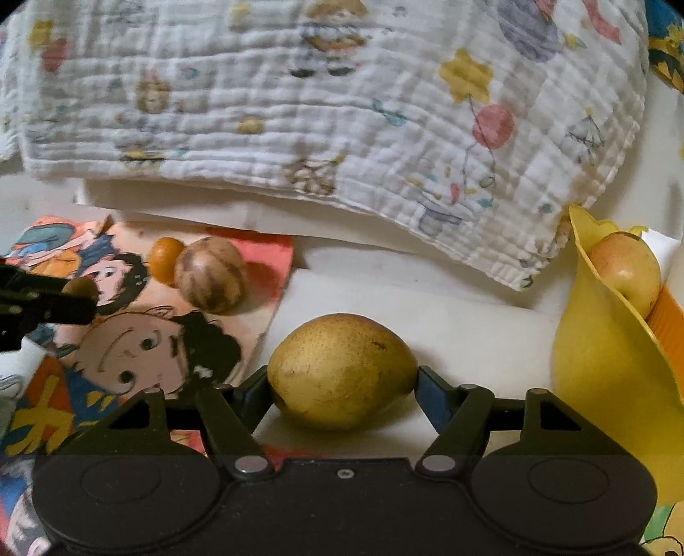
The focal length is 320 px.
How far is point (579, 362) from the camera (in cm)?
13.3
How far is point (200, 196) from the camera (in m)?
0.209
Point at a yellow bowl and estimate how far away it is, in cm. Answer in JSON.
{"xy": [599, 364], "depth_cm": 11.4}
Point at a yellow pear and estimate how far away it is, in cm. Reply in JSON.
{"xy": [342, 370], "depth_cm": 11.3}
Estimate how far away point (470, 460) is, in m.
0.055
